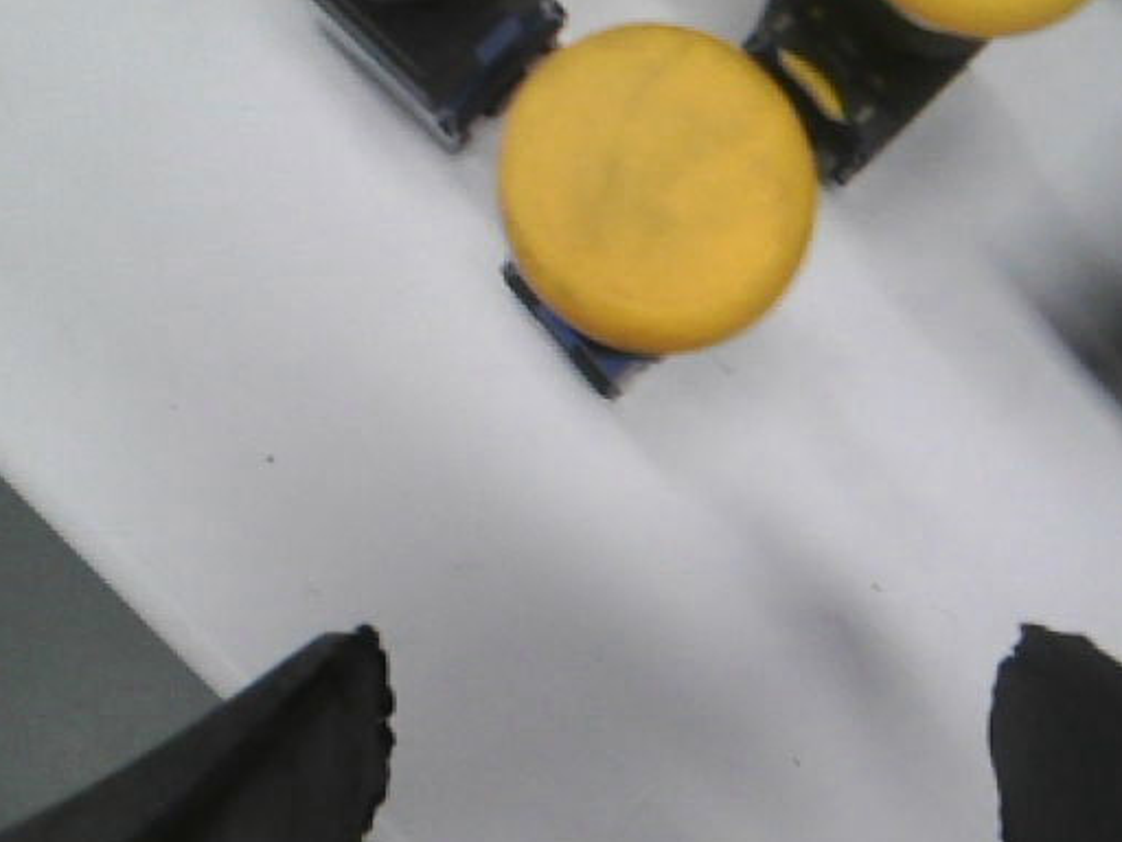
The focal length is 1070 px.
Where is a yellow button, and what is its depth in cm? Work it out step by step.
Pixel: (658, 169)
Endpoints: (626, 26), (690, 347)
Size in the image = √((690 - 626)² + (347 - 26)²) = 327 px
Actual size ≈ 3.8 cm
Depth = focal length · actual size / size in the image = 1070 · 3.8 / 327 = 12.4 cm
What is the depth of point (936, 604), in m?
0.205
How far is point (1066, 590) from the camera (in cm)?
20.7
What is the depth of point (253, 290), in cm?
19.2
